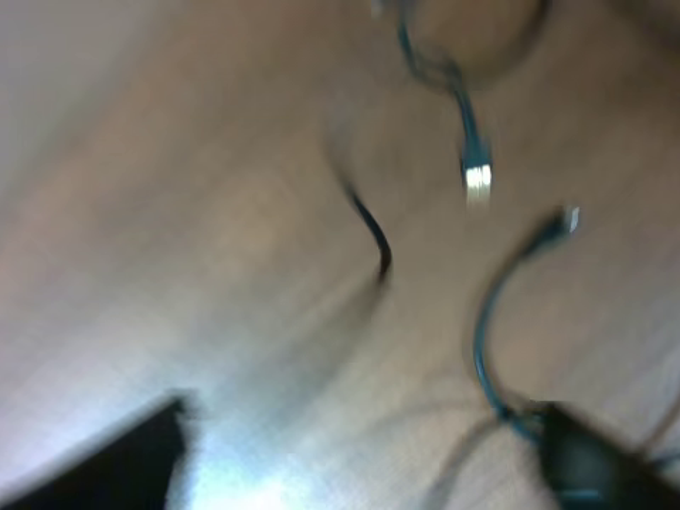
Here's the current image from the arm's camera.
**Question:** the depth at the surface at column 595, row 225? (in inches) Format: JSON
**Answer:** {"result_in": 11.3}

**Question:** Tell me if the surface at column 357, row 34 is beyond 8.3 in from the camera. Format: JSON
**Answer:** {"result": true}

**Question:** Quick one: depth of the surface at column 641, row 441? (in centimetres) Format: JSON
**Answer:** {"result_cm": 27.7}

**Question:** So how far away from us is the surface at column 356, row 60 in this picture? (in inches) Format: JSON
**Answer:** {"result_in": 13.0}

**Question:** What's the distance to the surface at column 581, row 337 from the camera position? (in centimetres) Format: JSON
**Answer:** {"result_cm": 28.7}

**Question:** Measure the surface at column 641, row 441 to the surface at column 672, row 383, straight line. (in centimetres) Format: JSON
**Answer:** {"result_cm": 4.2}

